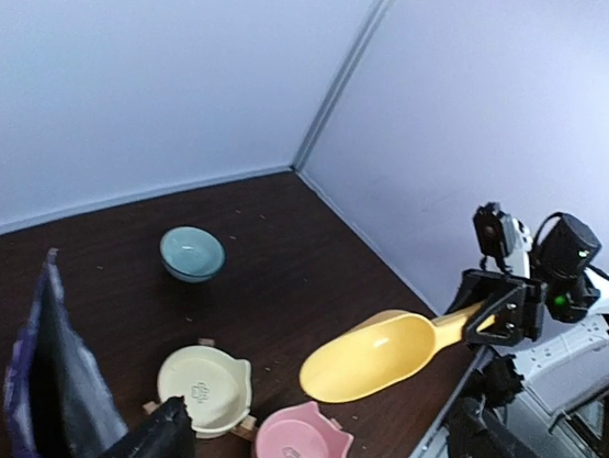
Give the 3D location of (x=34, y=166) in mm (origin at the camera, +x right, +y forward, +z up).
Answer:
(-462, 513, 106)

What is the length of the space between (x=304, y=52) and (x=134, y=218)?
0.520m

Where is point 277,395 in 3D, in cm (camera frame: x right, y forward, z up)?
(-4.4, 53.9, -26.1)

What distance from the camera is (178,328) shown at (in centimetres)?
55.3

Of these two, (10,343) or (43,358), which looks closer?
(43,358)

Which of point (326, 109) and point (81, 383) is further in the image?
point (326, 109)

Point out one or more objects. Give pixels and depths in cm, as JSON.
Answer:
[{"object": "teal bowl", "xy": [190, 253], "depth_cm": 63.8}]

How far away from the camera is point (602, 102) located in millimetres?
543

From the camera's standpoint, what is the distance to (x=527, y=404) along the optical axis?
2.382ft

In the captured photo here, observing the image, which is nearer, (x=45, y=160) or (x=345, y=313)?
(x=45, y=160)

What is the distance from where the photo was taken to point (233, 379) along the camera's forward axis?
19.60 inches

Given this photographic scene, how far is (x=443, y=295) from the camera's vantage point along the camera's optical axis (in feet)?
2.898

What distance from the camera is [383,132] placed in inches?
35.50

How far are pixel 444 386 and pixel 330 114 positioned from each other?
0.746 m

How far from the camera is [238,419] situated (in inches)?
16.93

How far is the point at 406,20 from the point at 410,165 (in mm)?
365

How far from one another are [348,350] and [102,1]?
556mm

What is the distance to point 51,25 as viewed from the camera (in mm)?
385
